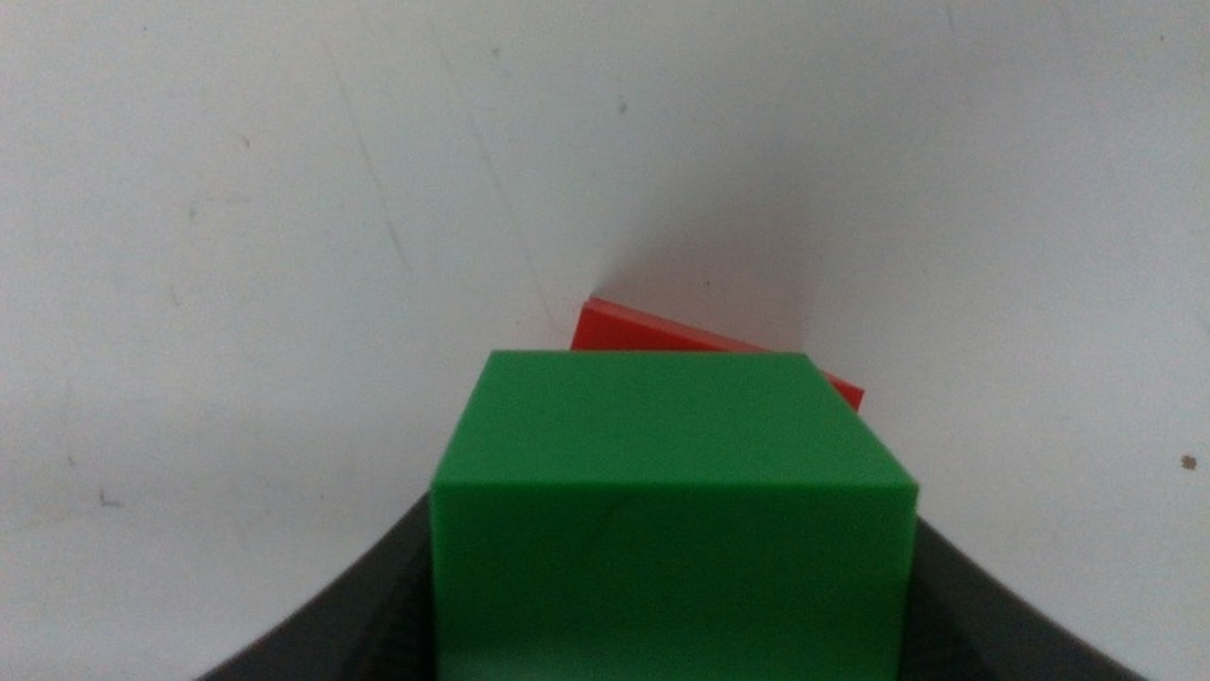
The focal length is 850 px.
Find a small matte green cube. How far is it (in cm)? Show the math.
Pixel: (674, 500)
Edges: (432, 516), (914, 516)
Apparent size = 914 - 432 = 482 px
Physical size ≈ 5.3 cm
Depth = focal length * physical size / apparent size = 850 * 5.3 / 482 = 9.3 cm
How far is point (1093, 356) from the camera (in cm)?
18.7
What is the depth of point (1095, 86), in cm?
18.4
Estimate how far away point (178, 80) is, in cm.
18.1
